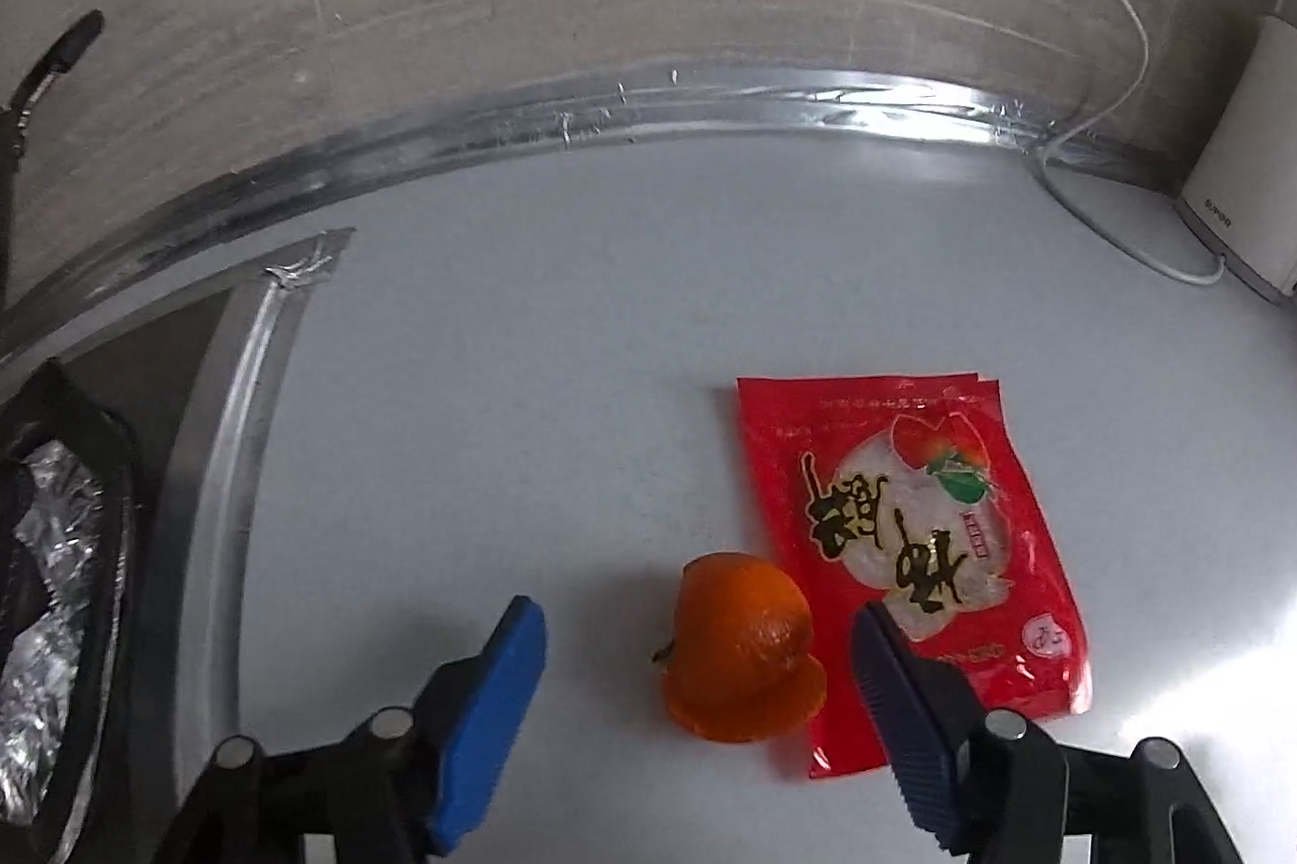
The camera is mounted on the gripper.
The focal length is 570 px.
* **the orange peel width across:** 3.1 centimetres
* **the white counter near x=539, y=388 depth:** 17.5 centimetres
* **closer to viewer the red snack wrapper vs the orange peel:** the orange peel
